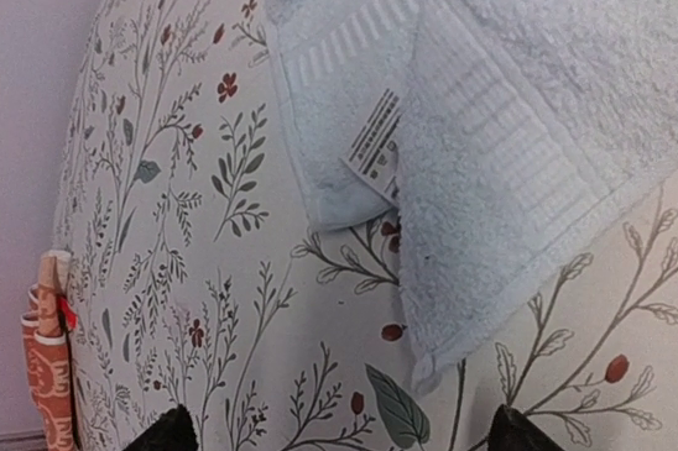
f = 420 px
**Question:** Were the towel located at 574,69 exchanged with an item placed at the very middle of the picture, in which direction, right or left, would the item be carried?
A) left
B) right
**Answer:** B

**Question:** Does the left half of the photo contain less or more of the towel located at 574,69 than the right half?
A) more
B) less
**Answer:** B

